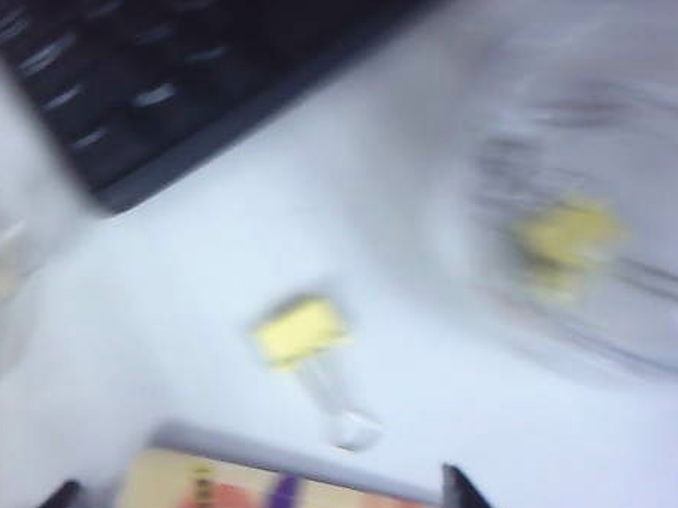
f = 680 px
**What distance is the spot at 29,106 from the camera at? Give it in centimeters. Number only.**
24.6

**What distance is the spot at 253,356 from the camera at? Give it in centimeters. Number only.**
23.5

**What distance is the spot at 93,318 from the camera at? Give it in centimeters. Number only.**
24.7

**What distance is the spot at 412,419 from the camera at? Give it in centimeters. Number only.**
22.3

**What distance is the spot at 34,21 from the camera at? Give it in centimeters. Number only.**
24.7

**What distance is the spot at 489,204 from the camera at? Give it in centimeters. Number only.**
23.2

